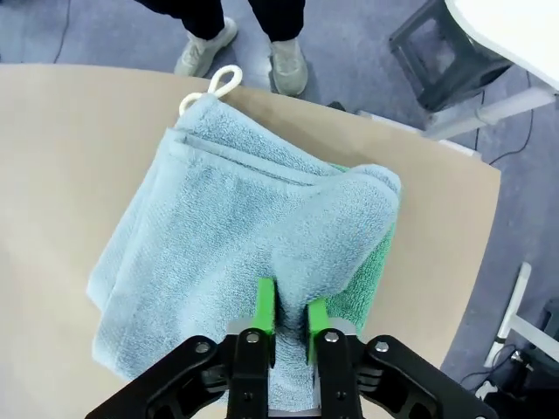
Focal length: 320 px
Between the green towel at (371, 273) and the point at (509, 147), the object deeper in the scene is the point at (509, 147).
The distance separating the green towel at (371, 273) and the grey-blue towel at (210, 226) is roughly 0.111 metres.
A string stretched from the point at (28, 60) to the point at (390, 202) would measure 1.910 metres.
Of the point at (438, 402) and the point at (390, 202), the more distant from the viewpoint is the point at (390, 202).
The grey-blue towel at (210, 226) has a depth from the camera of 0.186 metres.
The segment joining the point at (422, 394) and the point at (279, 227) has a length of 0.117 metres.
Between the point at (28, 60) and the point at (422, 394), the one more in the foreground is the point at (422, 394).
